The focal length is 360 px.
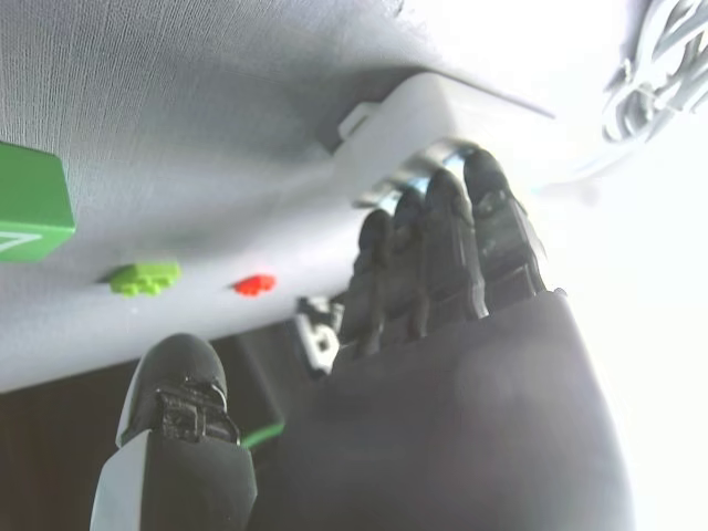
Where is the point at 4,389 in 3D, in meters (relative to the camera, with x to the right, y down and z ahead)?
(-0.504, 0.156, 0.473)

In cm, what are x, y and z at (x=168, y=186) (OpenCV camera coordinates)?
(-9.5, -4.1, 16.4)

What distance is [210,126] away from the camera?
13.8 centimetres

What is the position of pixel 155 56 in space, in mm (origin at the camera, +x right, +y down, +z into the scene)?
(-63, -63, 102)

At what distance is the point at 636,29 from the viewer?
0.173 m

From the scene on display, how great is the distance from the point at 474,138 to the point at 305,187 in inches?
4.49

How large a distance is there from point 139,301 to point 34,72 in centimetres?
25.8

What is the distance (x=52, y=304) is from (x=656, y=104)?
43.5 centimetres

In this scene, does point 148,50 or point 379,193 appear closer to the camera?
point 148,50

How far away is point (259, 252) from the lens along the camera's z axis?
0.303 m

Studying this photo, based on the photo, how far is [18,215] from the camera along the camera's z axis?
104mm

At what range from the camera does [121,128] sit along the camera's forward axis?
12.2cm

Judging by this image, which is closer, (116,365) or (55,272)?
(55,272)

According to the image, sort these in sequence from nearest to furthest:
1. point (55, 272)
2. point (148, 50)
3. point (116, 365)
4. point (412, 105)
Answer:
point (148, 50) < point (412, 105) < point (55, 272) < point (116, 365)

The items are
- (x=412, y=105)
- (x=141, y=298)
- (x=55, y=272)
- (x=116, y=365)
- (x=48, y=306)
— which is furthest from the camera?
(x=116, y=365)

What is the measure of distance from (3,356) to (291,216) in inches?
12.79

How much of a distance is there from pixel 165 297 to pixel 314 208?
0.177 m

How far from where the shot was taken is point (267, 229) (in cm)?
25.9

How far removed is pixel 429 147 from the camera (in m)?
0.139

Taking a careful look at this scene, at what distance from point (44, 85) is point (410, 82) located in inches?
4.86

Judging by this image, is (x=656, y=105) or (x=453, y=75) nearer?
(x=453, y=75)

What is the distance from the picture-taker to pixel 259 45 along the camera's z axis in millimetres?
111

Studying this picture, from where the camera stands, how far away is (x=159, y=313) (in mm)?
373
